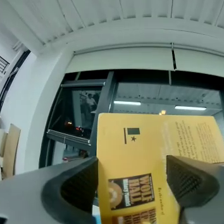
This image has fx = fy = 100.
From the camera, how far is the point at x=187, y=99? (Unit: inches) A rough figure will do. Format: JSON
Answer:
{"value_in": 108}
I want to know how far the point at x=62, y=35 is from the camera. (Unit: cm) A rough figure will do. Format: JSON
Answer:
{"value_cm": 161}
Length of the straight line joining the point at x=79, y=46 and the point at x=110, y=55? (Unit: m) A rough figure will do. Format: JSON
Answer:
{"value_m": 0.70}
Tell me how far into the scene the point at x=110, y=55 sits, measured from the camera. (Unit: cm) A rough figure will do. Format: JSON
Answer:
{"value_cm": 131}
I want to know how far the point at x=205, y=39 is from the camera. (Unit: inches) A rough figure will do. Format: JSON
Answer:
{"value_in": 28}
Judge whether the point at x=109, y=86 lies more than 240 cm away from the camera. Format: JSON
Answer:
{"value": false}
